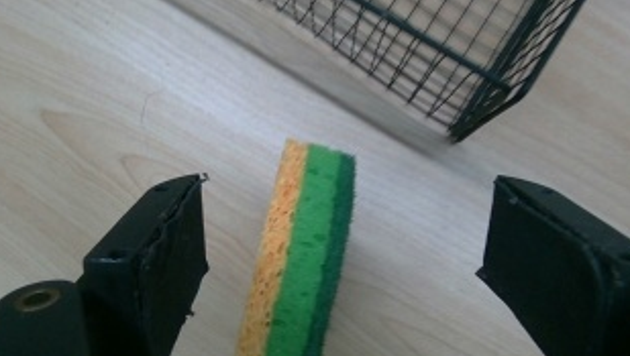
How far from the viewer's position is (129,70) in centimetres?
25.1

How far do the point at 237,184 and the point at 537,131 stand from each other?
0.17m

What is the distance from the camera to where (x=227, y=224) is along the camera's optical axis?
23.7 centimetres

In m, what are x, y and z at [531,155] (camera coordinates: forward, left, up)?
(0.240, -0.116, 0.012)

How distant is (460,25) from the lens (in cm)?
25.1

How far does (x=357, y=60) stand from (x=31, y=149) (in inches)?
7.51

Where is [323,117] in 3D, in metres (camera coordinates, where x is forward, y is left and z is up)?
(0.246, -0.004, 0.034)

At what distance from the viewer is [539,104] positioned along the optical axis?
0.24 meters

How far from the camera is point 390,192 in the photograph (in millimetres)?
239

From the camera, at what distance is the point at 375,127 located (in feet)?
0.80

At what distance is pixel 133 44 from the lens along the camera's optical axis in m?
0.25

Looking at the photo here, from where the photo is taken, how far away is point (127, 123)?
0.25 m

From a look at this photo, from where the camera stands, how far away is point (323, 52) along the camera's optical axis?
252mm

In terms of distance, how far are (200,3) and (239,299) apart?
17.1 cm

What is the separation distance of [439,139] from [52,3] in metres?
0.24

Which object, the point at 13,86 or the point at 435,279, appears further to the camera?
the point at 13,86

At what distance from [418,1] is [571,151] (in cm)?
11.9

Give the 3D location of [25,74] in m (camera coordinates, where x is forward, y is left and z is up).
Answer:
(0.252, 0.168, 0.060)

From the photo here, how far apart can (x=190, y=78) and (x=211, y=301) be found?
125 millimetres
